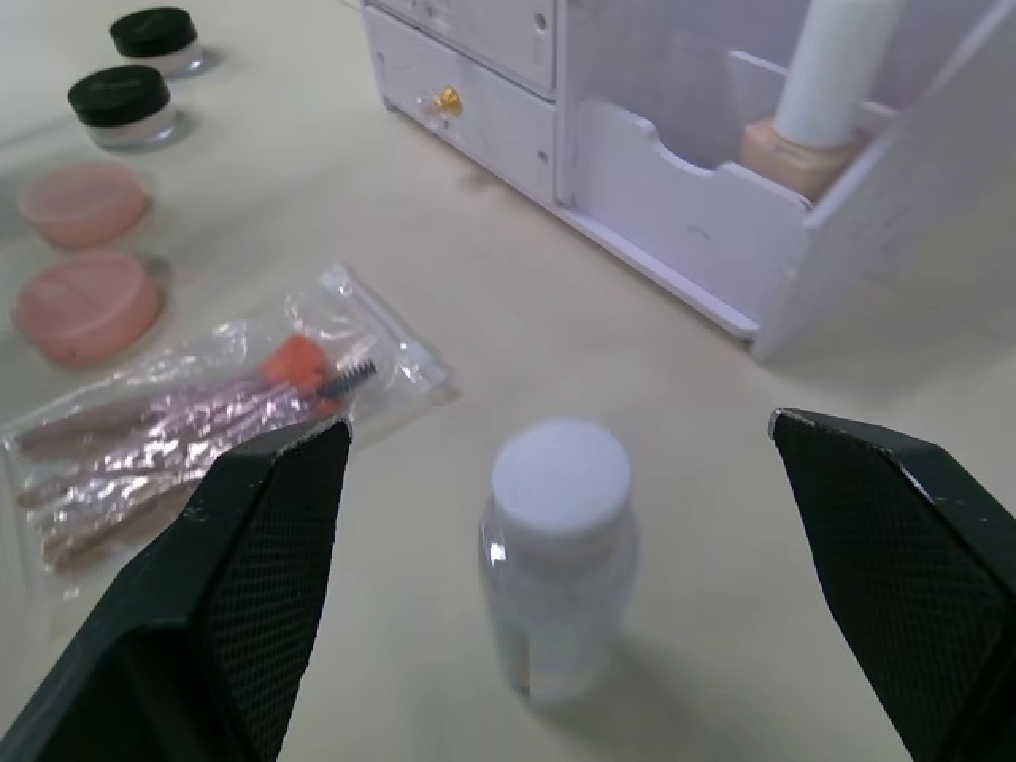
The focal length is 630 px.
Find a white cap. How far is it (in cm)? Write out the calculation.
Location: (562, 472)
Edge pixels: (492, 479), (631, 479)
Apparent size = 631 − 492 = 139 px
True size ≈ 2.1 cm
Depth = focal length × true size ÷ apparent size = 630 × 2.1 ÷ 139 = 9.5 cm
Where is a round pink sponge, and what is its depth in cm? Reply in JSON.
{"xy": [86, 308], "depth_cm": 26.8}
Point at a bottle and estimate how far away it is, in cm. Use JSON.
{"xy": [559, 531], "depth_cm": 9.5}
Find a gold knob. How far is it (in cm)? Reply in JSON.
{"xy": [446, 103], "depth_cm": 32.1}
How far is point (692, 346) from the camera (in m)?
0.261
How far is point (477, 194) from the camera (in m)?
0.331
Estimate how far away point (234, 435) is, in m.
0.231
